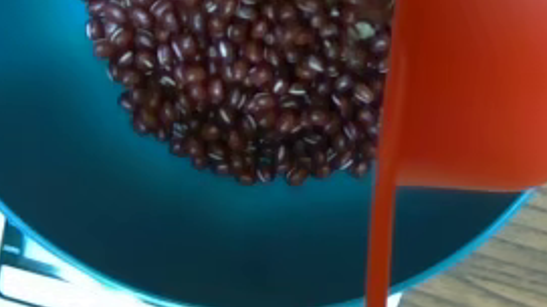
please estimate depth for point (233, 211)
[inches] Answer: 8.1in from the camera.
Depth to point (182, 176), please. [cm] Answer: Depth: 20.7cm.
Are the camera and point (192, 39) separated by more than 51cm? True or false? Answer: false
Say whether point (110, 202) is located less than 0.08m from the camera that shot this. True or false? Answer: false
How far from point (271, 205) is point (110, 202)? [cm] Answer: Best guess: 4.8cm.
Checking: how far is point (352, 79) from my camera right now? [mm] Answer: Approximately 200mm.
